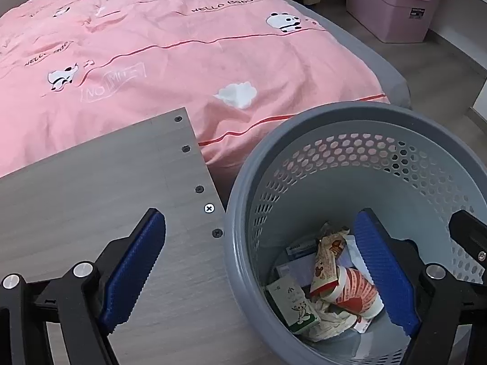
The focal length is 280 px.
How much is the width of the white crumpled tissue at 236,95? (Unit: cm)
5.2 centimetres.
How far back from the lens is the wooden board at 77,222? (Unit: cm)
21.7 centimetres.
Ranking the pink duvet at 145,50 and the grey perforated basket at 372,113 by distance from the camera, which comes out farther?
The pink duvet.
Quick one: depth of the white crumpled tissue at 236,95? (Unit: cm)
45.3 centimetres.
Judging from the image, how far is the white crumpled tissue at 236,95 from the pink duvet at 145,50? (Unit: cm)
21.2 centimetres.
